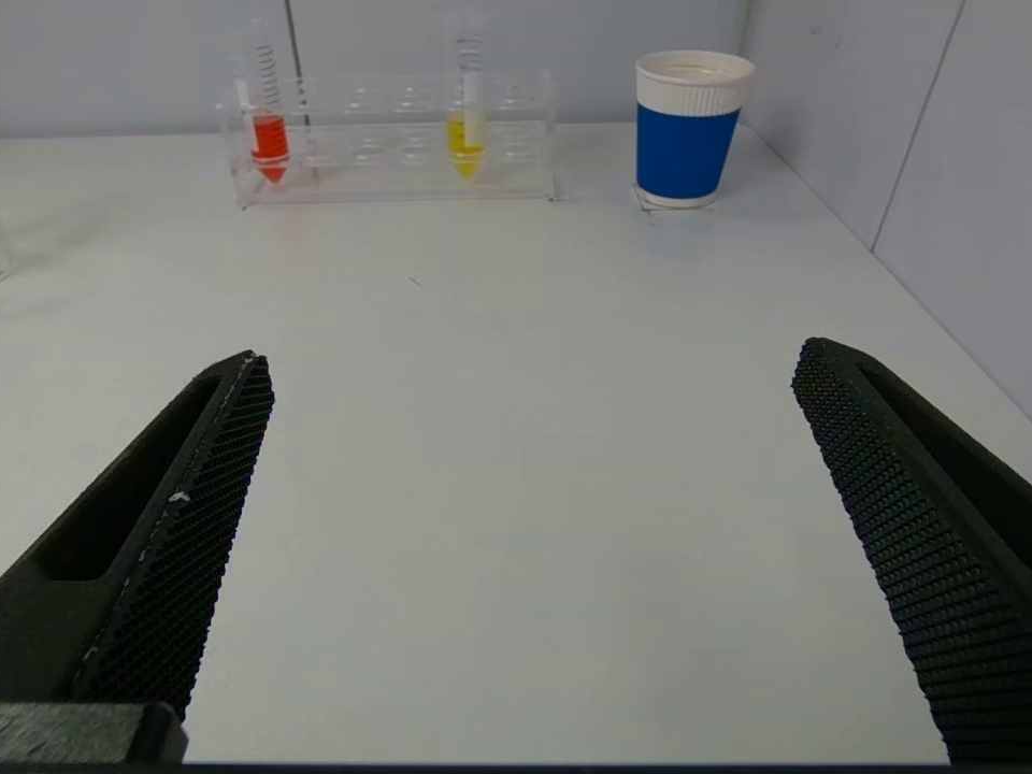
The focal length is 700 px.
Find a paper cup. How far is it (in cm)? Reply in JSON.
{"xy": [691, 82], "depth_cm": 44.3}
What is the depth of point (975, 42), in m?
0.35
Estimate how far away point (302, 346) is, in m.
0.38
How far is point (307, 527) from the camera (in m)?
0.28
